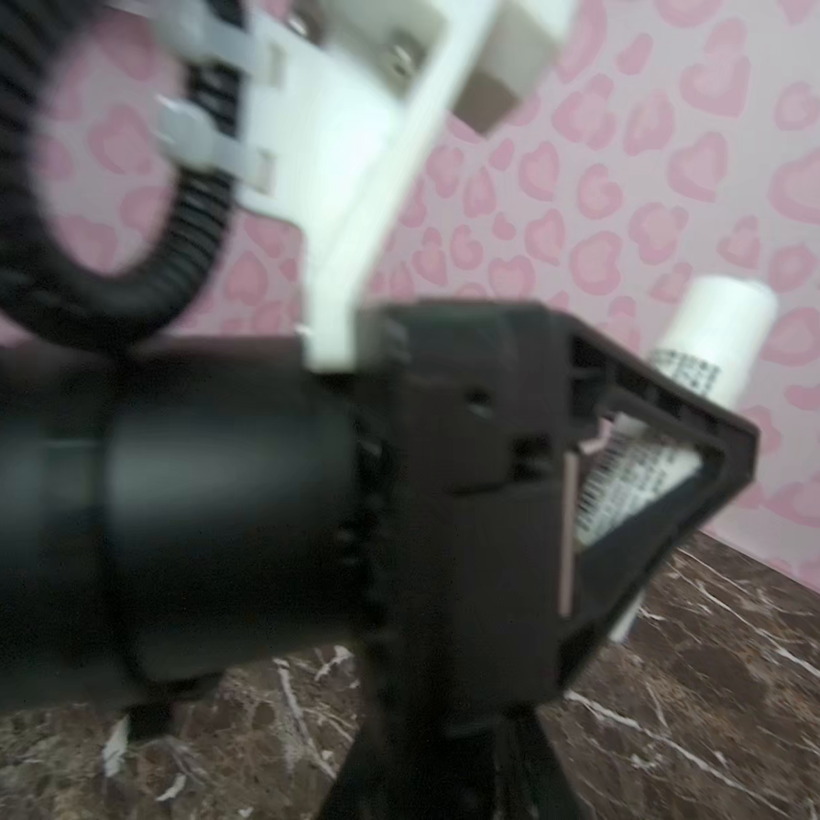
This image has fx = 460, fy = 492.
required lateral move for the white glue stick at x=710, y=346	Right
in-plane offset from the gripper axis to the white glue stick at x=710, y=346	0.06 metres right, then 0.05 metres up
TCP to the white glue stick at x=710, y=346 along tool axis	0.04 metres
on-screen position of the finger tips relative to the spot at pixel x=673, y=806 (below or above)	Above
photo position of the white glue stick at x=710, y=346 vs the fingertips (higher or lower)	Higher
